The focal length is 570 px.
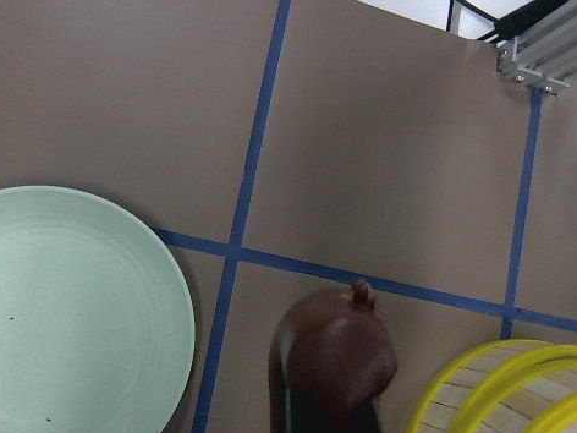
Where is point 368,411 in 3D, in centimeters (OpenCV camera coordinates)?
(2.0, 4.9, 14.2)

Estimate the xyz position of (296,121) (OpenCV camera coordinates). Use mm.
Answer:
(6, -77, 460)

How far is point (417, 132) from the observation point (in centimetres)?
48.9

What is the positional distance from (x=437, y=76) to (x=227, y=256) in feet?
0.81

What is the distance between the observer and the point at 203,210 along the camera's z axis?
42.8 cm

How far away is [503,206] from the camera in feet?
1.65

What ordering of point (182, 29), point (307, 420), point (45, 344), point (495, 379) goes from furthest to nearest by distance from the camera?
point (182, 29)
point (495, 379)
point (45, 344)
point (307, 420)

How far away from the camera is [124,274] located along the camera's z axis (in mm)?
401

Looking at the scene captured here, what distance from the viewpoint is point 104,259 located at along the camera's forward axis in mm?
398

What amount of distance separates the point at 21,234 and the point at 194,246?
0.390ft

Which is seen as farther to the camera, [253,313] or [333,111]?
[333,111]

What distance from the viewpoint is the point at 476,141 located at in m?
0.51

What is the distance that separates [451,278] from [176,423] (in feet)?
0.82

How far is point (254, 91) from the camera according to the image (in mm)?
454

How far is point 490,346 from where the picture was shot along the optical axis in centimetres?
46.5

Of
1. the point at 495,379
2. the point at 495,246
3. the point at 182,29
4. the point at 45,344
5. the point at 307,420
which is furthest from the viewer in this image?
the point at 495,246

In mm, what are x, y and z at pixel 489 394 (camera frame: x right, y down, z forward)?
(142, 126, 401)

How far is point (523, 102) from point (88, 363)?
433 millimetres

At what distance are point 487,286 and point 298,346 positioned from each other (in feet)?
1.24

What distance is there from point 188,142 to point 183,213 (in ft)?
0.18

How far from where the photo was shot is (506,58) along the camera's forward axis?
51.1cm

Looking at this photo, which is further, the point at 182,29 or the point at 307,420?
the point at 182,29

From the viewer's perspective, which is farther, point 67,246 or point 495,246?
point 495,246
